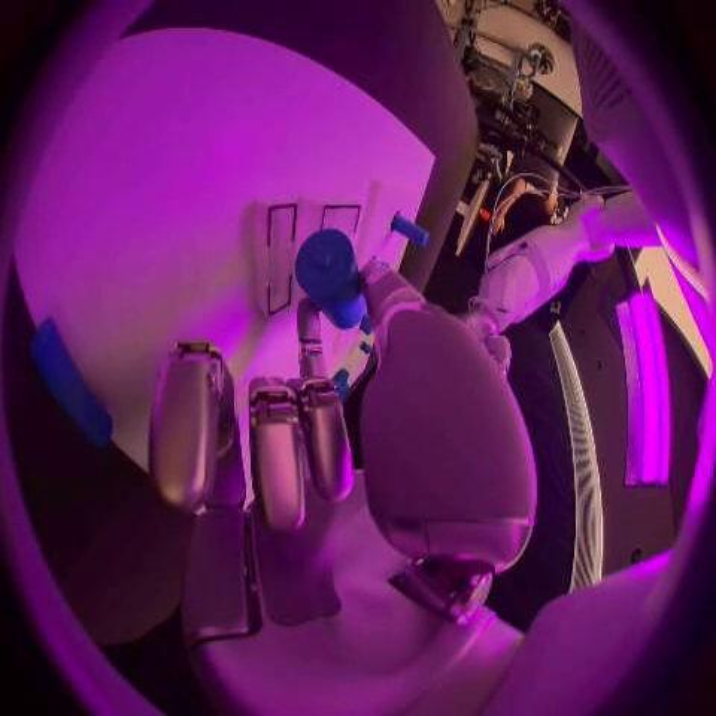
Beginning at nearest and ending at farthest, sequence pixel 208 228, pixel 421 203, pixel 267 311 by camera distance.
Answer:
pixel 208 228
pixel 267 311
pixel 421 203

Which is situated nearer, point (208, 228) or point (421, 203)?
point (208, 228)

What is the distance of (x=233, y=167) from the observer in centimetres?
6.8

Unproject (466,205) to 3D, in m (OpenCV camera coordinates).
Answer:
(0.855, -0.926, 1.219)

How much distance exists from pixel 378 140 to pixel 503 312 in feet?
0.99

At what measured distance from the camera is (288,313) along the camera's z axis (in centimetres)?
15.6

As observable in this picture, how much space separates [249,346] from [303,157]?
0.11 meters

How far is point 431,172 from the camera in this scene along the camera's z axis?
0.25 metres

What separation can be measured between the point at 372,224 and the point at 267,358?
142 millimetres

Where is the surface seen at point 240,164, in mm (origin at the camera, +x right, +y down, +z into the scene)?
(-53, -73, 70)

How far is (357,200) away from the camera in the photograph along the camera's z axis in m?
0.15

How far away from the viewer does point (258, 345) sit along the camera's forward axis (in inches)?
5.64

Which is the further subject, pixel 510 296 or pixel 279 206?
pixel 510 296

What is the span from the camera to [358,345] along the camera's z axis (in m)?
0.35

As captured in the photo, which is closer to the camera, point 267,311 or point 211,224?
point 211,224

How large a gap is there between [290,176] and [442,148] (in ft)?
0.95

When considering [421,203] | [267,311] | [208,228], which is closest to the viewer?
[208,228]

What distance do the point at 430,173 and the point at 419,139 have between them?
8.2 cm

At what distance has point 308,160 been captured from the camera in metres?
0.10

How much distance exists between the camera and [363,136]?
4.59 inches

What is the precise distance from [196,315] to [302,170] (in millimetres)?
90

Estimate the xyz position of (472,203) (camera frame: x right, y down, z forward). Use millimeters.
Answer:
(893, -928, 1190)

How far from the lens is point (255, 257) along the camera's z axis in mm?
106
